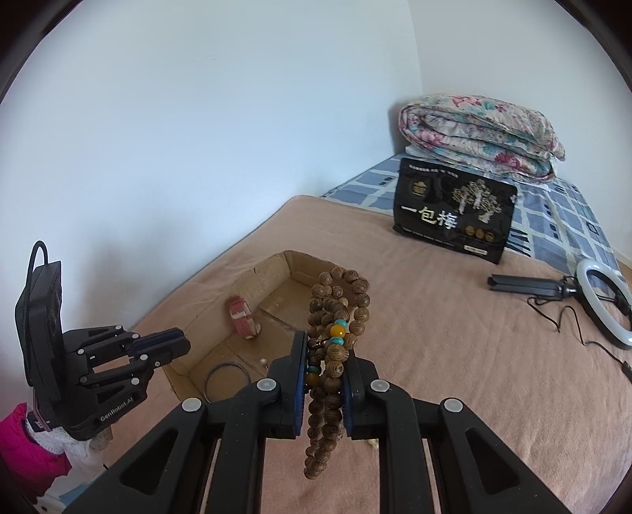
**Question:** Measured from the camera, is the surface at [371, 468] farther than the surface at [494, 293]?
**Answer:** No.

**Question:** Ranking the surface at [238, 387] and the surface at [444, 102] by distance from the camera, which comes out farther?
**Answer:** The surface at [444, 102].

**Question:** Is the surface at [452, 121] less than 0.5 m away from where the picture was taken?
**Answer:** No.

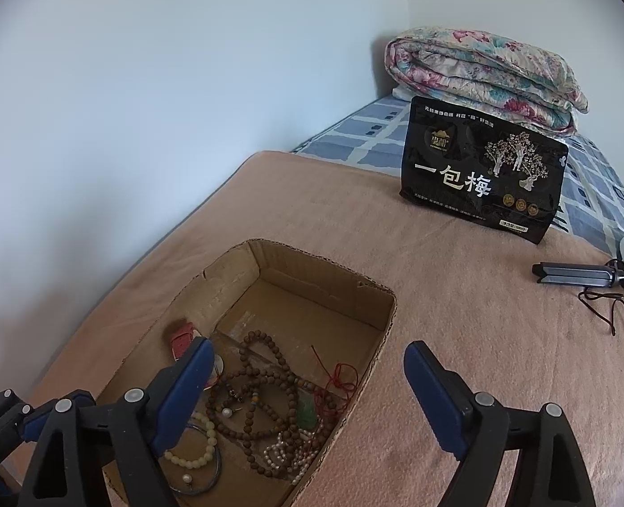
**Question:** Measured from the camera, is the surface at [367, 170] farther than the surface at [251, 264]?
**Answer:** Yes.

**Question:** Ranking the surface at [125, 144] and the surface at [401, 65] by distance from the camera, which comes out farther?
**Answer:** The surface at [401, 65].

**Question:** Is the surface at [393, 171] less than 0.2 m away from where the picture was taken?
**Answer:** No.

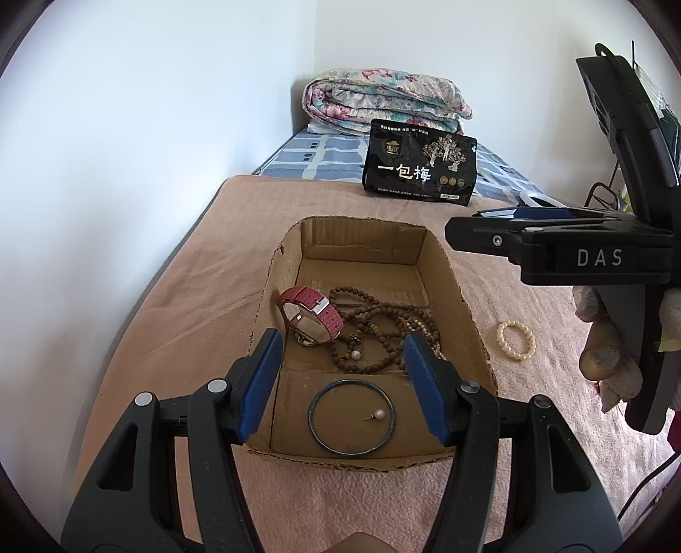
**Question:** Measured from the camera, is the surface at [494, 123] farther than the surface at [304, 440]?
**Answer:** Yes.

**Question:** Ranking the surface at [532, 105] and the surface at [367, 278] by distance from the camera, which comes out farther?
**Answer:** The surface at [532, 105].

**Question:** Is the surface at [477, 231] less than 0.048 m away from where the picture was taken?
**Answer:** No.

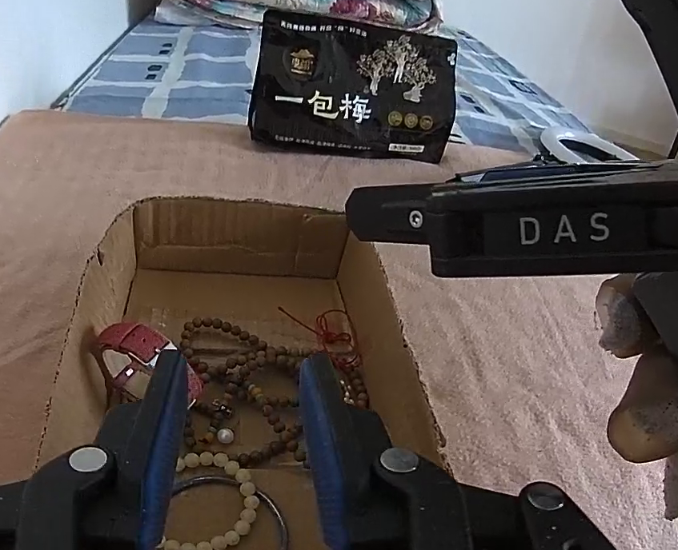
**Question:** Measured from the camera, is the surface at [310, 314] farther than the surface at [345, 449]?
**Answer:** Yes.

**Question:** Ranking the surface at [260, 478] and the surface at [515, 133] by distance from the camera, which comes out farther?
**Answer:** The surface at [515, 133].

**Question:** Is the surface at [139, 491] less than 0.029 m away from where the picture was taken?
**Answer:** No.

